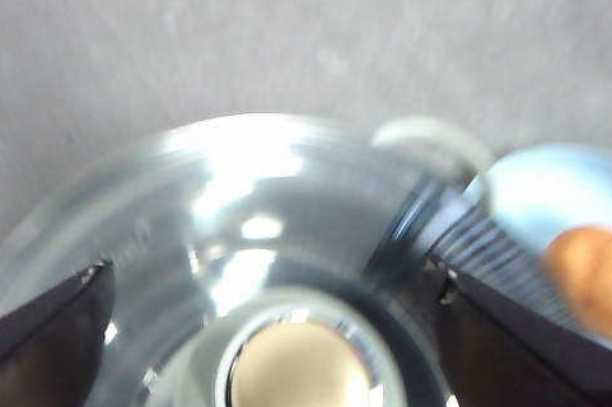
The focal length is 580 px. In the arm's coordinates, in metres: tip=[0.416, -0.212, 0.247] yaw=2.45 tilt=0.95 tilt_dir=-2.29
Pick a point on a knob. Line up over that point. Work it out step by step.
Knob: pixel (300, 386)
Where the gripper would land: (262, 332)
Offset right in the image: about 0.011 m
Offset up in the image: about -0.015 m
Image right, in the arm's axes = (cos(yaw), sin(yaw)) = (cos(2.45), sin(2.45)) = (-0.770, 0.638)
Image up, in the arm's axes = (-sin(yaw), cos(yaw)) = (-0.638, -0.770)
Move = offset right * image right + offset up * image up = 0.011 * (-0.770, 0.638) + (-0.015) * (-0.638, -0.770) = (0.001, 0.019) m
Target = tip + move = (0.416, -0.212) + (0.001, 0.019) = (0.417, -0.193) m
Length of the move = sqrt(0.001^2 + 0.019^2) = 0.019 m
Lined up to begin with (within 0.02 m)? 0.019 < 0.02, so yes
